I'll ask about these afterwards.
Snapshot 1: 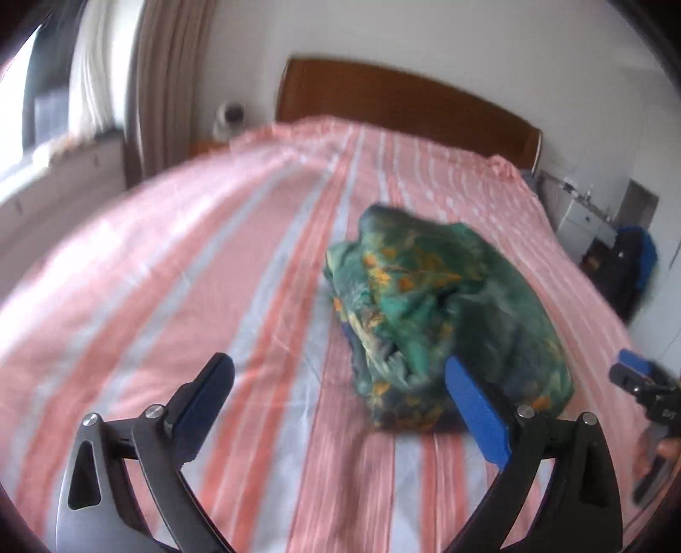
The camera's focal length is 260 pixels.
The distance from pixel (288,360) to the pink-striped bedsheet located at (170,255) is 284 millimetres.
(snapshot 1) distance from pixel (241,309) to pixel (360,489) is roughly 261 millimetres
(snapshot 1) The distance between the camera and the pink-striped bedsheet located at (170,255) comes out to 385 millimetres.
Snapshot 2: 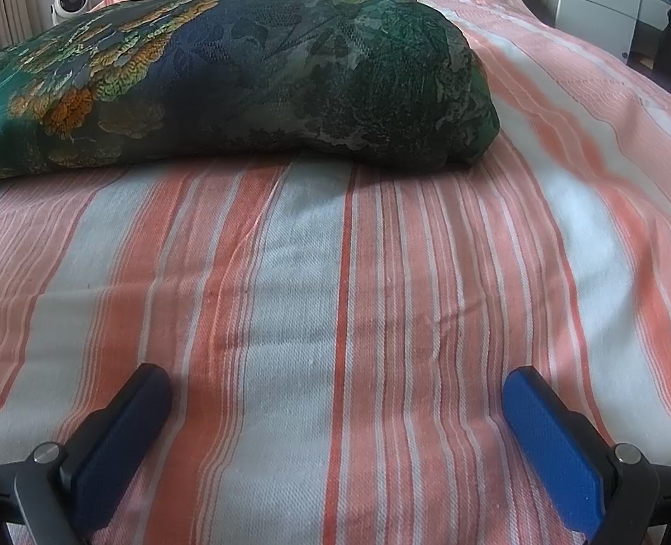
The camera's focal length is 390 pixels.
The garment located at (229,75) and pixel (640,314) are 204 millimetres apart.
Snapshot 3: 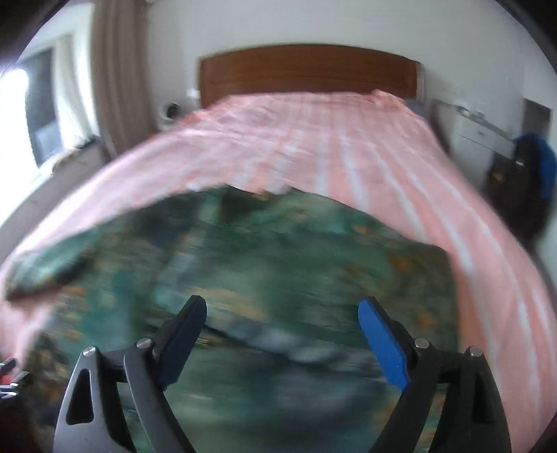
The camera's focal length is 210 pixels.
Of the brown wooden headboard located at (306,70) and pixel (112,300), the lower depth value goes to pixel (112,300).
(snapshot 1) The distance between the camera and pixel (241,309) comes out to 335 millimetres.
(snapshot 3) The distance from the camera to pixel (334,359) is 156 millimetres.
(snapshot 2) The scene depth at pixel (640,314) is 122 millimetres.
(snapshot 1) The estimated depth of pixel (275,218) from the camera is 547 millimetres.
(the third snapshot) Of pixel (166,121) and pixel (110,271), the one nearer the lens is pixel (110,271).
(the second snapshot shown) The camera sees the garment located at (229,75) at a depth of 153 millimetres.
